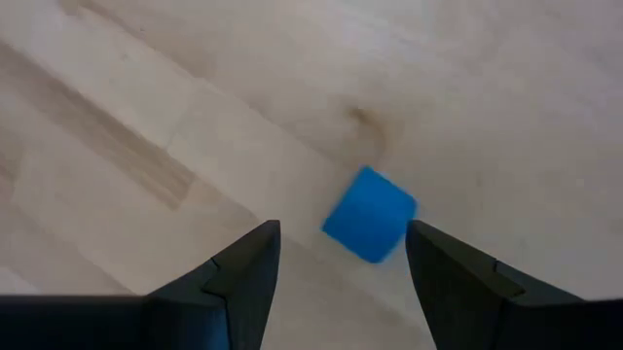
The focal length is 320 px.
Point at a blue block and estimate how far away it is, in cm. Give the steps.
Pixel: (373, 213)
Edges: (350, 248), (393, 185)
Apparent size = √((393 - 350)² + (248 - 185)²) = 76 px
True size ≈ 3.5 cm
Depth = focal length × true size / apparent size = 320 × 3.5 / 76 = 14.7 cm
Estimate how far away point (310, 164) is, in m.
0.158
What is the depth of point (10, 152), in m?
0.197
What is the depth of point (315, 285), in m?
0.171
